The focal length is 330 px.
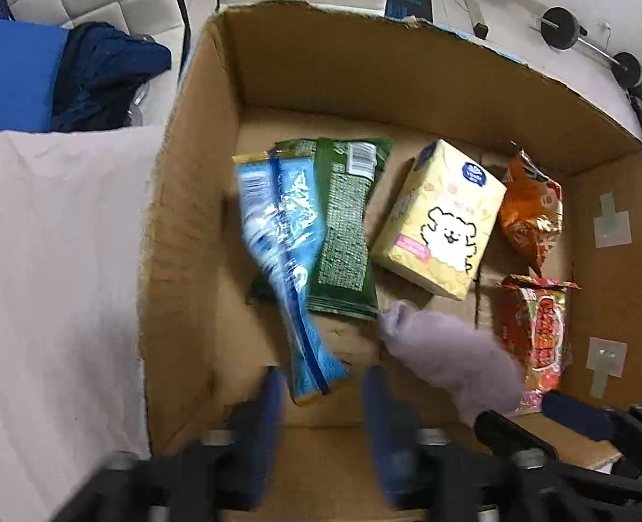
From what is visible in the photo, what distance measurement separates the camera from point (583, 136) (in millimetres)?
183

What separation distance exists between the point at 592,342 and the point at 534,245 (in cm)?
11.9

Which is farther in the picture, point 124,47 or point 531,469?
point 124,47

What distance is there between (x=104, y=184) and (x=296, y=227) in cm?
16.6

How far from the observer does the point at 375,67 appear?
17.2cm

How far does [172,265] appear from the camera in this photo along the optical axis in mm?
137

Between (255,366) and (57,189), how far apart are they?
22.1 centimetres

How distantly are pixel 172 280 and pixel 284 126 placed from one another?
0.147 m

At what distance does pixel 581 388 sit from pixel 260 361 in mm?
279

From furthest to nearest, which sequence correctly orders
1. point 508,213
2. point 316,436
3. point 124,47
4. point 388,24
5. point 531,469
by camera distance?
1. point 124,47
2. point 508,213
3. point 316,436
4. point 388,24
5. point 531,469

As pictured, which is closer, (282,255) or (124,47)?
(282,255)

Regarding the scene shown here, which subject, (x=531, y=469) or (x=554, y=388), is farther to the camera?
(x=554, y=388)

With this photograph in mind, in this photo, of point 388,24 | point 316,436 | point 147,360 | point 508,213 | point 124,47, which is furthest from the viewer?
point 124,47

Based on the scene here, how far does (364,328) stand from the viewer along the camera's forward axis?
0.223 metres

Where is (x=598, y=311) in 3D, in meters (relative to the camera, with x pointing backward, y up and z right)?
(-0.210, -0.038, 0.243)

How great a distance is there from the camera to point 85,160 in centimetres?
21.3

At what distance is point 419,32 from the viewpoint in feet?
0.444

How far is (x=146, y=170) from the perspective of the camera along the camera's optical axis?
219 mm

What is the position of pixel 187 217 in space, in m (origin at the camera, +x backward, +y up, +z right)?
(-0.150, 0.022, -0.064)

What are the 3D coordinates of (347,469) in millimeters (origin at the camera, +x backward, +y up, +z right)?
(-158, -116, 15)

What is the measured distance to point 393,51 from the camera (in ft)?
0.509

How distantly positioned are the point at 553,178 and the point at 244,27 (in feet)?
0.947

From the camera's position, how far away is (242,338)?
0.697 feet
